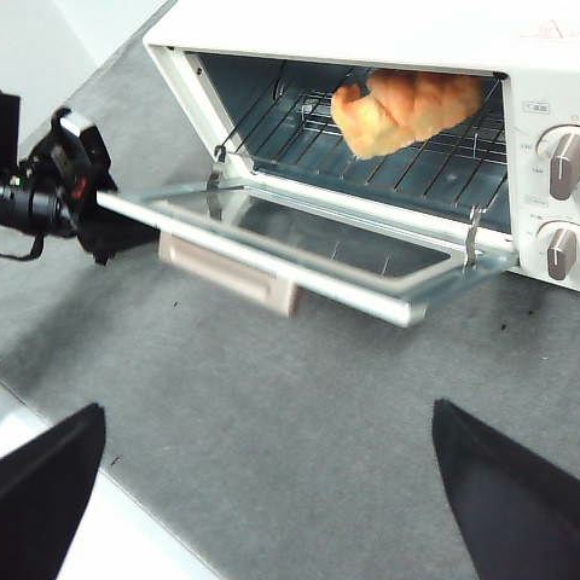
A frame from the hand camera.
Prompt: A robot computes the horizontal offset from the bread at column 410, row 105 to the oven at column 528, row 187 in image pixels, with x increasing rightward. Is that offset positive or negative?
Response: Positive.

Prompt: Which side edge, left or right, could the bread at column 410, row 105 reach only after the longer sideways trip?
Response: Left.

